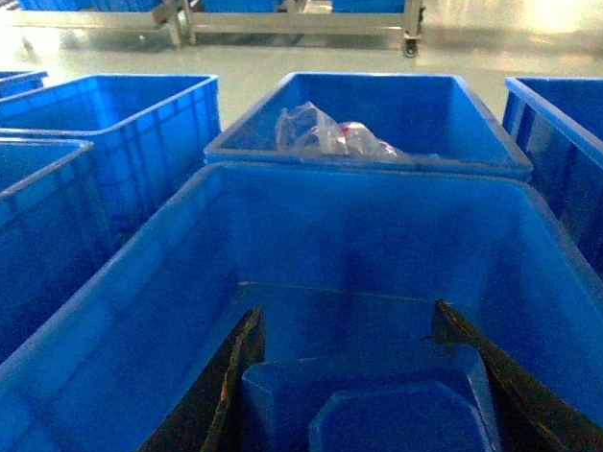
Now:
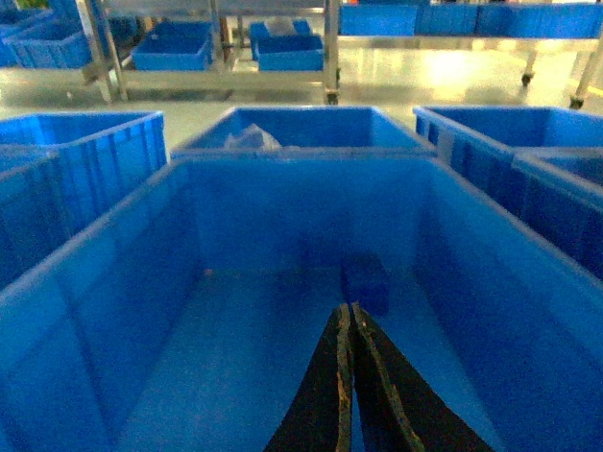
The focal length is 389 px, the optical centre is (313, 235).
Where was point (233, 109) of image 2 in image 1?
[292, 76]
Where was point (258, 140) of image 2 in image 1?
[314, 119]
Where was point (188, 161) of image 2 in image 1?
[222, 167]
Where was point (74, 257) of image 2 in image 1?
[47, 351]
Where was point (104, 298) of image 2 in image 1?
[94, 377]
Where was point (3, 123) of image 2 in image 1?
[61, 86]
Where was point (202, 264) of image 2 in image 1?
[236, 276]
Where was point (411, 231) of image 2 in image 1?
[482, 267]
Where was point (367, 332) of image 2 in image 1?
on the gripper
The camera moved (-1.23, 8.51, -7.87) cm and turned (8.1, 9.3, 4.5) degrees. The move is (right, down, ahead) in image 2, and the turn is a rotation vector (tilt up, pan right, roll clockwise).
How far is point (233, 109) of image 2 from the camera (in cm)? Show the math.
Same point in image 1: (292, 76)
Lens distortion: small
Corrected for the turn = (292, 76) rotated by (-8.1, -9.3, -4.5) degrees = (220, 139)
Shift in y = 139 - 109 = 30 px
Pixels from centre = 139 - 235 = -96 px
Depth = (focal length · move down - pixels from centre · move ahead) / shift = (389 · 8.51 - (-96) · (-7.87)) / 30 = (3310.39 - 755.52) / 30 = 2554.87 / 30 = 85.2 cm
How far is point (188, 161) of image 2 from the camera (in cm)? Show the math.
Same point in image 1: (222, 167)
Lens distortion: small
Corrected for the turn = (222, 167) rotated by (-8.1, -9.3, -4.5) degrees = (151, 231)
Shift in y = 231 - 161 = 70 px
Pixels from centre = 231 - 235 = -4 px
Depth = (focal length · move down - pixels from centre · move ahead) / shift = (389 · 8.51 - (-4) · (-7.87)) / 70 = (3310.39 - 31.48) / 70 = 3278.91 / 70 = 46.8 cm
